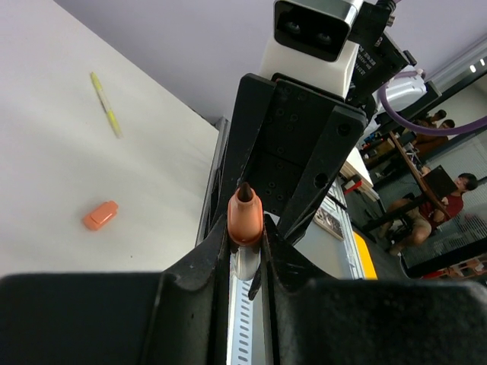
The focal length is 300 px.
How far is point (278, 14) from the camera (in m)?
0.160
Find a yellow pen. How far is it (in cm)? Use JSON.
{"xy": [110, 114], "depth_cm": 50.9}
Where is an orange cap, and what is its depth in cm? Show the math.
Pixel: (246, 213)
Endpoints: (227, 214), (262, 214)
Span in pixels = 262 − 227 = 35 px
Physical span ≈ 1.4 cm
Distance = focal length × physical span ÷ span in pixels = 300 × 1.4 ÷ 35 = 12.0 cm
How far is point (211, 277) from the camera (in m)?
0.073
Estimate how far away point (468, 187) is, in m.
3.596
